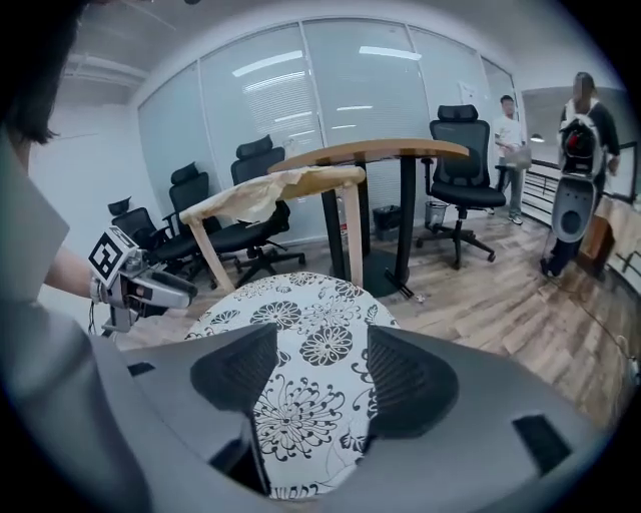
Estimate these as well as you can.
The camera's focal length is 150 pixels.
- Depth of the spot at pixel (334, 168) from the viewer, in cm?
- 24.5 cm
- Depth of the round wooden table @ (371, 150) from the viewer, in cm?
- 31.8 cm
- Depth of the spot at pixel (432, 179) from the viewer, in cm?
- 128.7 cm
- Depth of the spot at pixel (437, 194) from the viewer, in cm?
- 81.1 cm
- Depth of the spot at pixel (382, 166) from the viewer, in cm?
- 125.9 cm
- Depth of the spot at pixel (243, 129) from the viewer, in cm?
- 107.3 cm
